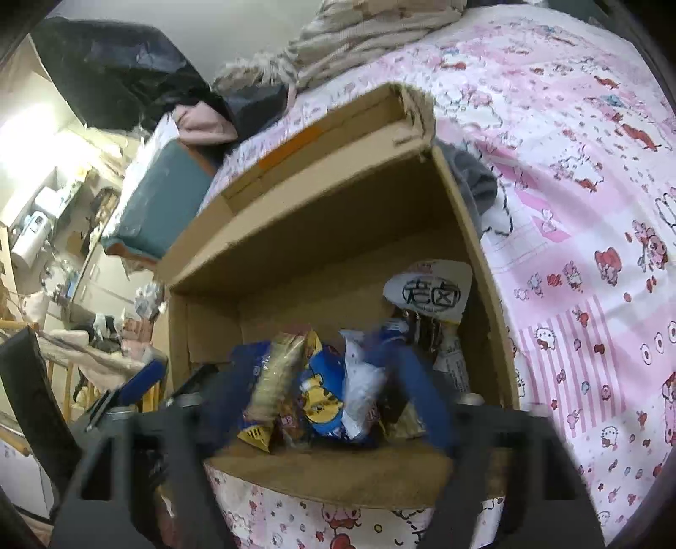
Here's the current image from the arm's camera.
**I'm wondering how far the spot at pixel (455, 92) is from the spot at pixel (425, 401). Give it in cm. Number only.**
42.8

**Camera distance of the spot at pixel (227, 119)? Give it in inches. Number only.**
31.0

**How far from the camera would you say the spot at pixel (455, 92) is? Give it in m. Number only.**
0.288

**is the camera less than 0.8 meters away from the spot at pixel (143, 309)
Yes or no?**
No

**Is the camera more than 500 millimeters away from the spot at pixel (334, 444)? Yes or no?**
No

